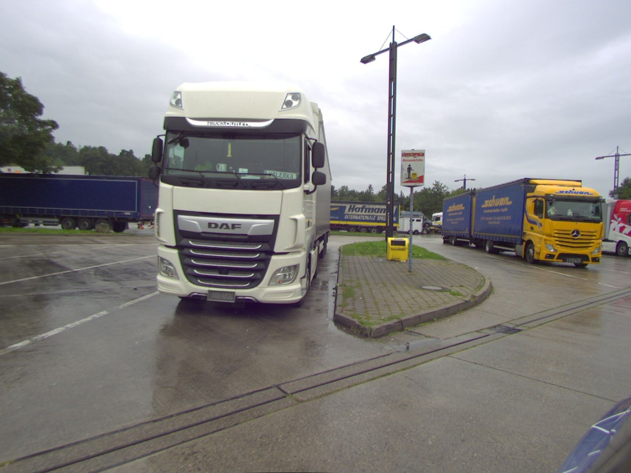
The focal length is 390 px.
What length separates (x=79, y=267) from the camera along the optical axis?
10.4m

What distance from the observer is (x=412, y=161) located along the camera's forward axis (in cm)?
1153

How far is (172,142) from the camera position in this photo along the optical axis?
6277mm

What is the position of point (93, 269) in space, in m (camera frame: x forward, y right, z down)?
(10.16, -5.97, 0.86)

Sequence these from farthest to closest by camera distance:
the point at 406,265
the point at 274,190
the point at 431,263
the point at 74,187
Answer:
the point at 74,187 > the point at 431,263 > the point at 406,265 > the point at 274,190

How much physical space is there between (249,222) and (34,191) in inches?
1126

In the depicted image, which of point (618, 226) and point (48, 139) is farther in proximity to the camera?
point (618, 226)

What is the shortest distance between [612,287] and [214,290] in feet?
38.1

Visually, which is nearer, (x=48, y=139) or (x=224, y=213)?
(x=224, y=213)

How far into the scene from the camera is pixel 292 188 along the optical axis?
6079 millimetres

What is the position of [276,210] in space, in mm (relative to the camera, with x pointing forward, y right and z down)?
(6049, -616, -384)

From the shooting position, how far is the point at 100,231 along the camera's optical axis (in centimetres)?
2399

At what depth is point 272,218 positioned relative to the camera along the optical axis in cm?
601

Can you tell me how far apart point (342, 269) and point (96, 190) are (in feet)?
74.1

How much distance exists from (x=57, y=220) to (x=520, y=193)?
2971cm

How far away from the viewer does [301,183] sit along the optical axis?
20.0 ft

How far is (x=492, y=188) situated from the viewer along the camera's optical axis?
25022 millimetres

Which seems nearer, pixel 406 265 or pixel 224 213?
pixel 224 213

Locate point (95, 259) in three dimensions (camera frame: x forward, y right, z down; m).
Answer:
(12.20, -7.12, 0.70)

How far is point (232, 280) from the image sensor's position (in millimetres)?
6235

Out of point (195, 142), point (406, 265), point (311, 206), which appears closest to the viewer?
point (311, 206)

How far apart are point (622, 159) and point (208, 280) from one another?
49.8 m

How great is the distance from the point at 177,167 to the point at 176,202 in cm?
151
